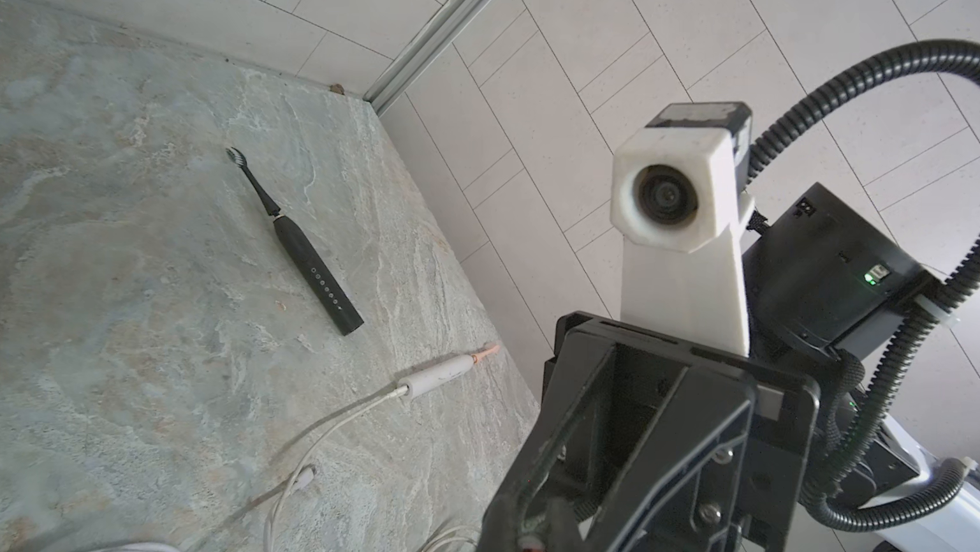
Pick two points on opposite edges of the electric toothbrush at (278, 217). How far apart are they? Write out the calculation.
True size ≈ 22.2 cm
Edge pixels: (231, 147), (354, 330)
Size in the image = √((354 − 231)² + (330 − 147)²) = 220 px
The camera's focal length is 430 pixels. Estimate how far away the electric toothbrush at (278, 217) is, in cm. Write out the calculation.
Depth = focal length × true size ÷ size in the image = 430 × 22.2 ÷ 220 = 43.4 cm
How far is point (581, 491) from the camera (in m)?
0.15
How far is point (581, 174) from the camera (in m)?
0.67
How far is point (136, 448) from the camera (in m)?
0.28
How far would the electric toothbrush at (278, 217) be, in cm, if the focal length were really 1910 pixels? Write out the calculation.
Depth = focal length × true size ÷ size in the image = 1910 × 22.2 ÷ 220 = 192.7 cm
